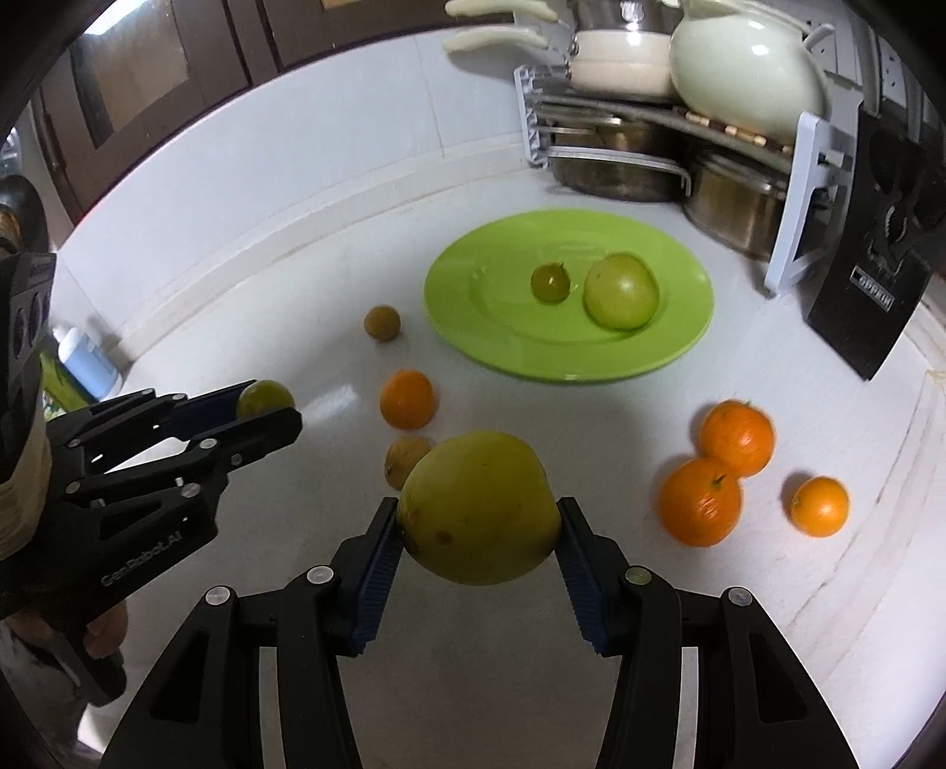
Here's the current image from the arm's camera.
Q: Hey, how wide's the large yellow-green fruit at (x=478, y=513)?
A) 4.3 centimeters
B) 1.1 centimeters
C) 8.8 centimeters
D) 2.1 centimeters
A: A)
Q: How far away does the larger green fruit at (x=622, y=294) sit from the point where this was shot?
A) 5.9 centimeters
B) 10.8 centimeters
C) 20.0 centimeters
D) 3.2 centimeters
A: C)
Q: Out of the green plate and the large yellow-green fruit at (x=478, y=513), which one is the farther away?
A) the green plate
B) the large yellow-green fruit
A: A)
